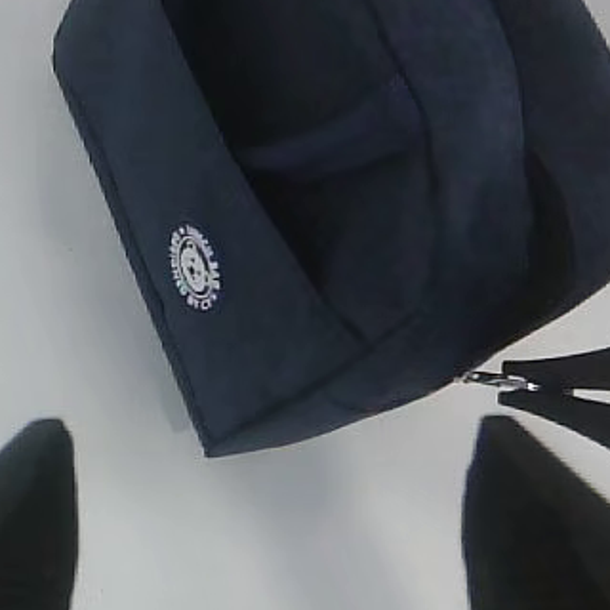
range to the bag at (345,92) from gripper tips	179 mm.
